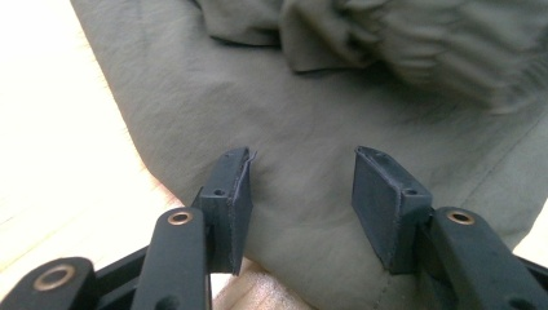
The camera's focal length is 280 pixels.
| distance from camera to the point at (85,71) (centimeters) | 14.9 |
| viewer distance to the smooth cloth at (291,96) (centimeters) | 16.7 |
| camera proximity the point at (114,233) vs the point at (215,61) | point at (114,233) |
| measured depth of the point at (221,44) (centimeters) | 18.6 |
| lens-to-point at (344,181) distance (centimeters) | 13.4 |
| the point at (38,71) camera distance (centimeters) | 14.7 |
| distance from camera to the point at (91,257) (centimeters) | 10.4 |
